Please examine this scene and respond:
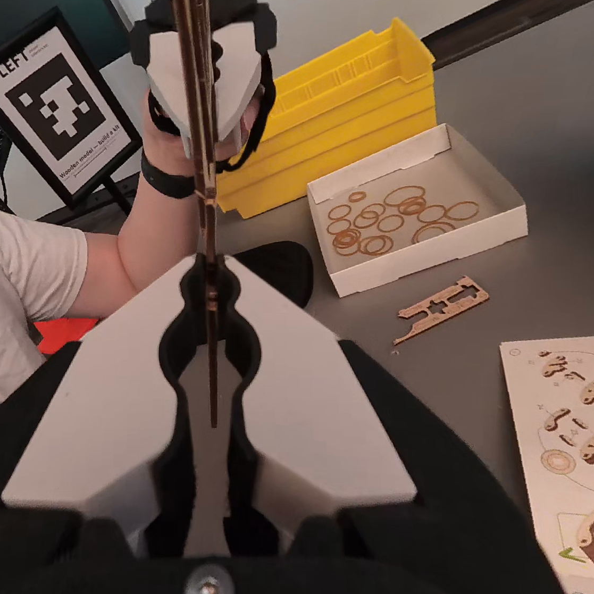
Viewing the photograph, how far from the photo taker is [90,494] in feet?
0.195

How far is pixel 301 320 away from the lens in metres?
0.104

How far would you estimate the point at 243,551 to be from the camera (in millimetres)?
303

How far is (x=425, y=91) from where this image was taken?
513 mm

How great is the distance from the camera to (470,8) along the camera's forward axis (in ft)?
8.497

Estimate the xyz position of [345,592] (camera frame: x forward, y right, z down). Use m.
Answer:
(0.052, 0.005, 0.035)

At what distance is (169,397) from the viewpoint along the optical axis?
3.06 inches

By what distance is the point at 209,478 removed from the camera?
1.149 ft

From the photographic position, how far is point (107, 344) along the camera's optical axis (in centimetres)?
8.8

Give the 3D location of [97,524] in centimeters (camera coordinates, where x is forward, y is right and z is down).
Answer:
(5.6, -2.9, 3.2)

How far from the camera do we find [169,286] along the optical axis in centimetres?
11.0
